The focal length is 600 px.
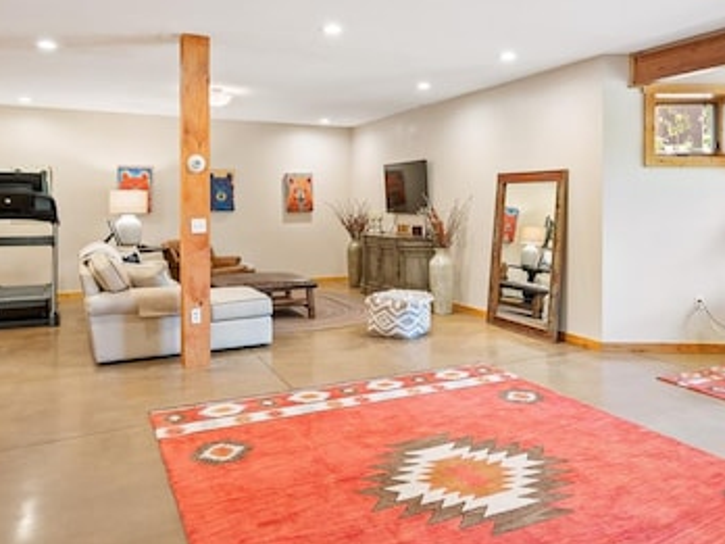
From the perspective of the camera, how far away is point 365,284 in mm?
9414

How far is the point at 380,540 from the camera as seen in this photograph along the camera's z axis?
2.63 meters

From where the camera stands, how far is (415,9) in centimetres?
411

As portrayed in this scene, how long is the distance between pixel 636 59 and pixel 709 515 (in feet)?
13.4

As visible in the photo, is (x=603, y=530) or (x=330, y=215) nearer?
(x=603, y=530)

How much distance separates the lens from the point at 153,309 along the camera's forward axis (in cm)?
547

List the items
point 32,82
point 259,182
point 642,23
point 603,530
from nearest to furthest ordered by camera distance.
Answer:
point 603,530 < point 642,23 < point 32,82 < point 259,182

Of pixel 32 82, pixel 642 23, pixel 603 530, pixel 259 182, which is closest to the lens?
pixel 603 530

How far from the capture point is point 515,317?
6625mm

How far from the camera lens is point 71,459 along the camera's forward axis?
352cm

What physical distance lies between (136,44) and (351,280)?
5.34 metres

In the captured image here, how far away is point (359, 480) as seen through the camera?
3165mm

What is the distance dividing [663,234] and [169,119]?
7087mm

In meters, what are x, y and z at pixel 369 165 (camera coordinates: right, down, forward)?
(0.14, -1.80, 9.86)

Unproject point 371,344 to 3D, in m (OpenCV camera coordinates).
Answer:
(0.11, 0.69, 6.01)

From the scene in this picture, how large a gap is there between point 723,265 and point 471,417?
3.20m

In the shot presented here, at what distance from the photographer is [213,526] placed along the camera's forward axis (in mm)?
2784

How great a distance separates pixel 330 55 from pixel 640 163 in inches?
122

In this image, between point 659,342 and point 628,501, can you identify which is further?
point 659,342

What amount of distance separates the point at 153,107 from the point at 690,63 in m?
6.77

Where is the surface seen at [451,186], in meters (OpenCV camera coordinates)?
(1.18, -1.15, 7.77)

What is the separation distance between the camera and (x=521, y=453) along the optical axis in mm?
3420

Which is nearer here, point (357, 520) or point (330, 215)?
point (357, 520)
